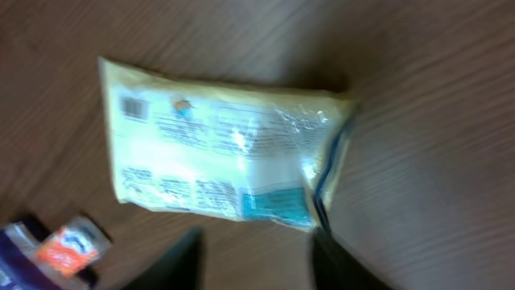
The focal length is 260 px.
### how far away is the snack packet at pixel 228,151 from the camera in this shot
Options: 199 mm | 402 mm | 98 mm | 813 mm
199 mm

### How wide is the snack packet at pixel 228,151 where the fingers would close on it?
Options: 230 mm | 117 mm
117 mm

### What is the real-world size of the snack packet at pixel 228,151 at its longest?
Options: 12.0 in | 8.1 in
8.1 in

